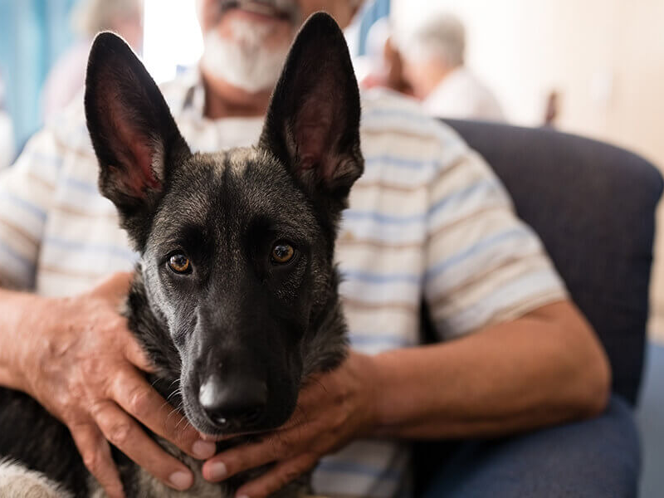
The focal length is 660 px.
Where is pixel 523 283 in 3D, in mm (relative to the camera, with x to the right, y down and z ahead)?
(446, 80, 1548)

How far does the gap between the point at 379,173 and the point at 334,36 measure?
624 mm

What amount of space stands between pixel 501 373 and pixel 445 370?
124 mm

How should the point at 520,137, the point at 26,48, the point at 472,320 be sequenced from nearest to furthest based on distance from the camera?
the point at 472,320 < the point at 520,137 < the point at 26,48

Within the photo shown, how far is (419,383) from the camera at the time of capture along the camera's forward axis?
1.39 m

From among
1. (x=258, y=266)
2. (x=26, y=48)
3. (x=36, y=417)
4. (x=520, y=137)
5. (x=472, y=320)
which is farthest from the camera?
(x=26, y=48)

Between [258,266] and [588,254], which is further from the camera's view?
[588,254]

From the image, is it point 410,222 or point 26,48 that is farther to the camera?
point 26,48

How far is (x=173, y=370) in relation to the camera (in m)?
1.18

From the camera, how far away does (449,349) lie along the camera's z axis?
1.45 m

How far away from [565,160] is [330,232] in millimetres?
914

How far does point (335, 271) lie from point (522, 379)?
487 millimetres

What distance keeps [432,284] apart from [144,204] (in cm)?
76

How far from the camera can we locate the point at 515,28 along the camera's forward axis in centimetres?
725

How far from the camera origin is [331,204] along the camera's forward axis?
4.10ft

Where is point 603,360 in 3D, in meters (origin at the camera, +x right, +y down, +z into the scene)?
(0.63, 0.26, 1.53)

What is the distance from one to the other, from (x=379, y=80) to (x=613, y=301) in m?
3.06

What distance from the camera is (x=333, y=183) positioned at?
1.25 m

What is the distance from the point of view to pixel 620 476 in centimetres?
124

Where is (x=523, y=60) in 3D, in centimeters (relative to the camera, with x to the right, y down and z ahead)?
(209, -206, 724)

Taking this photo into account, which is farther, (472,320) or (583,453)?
(472,320)

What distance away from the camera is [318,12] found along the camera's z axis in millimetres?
1042

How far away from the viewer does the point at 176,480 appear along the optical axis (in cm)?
115
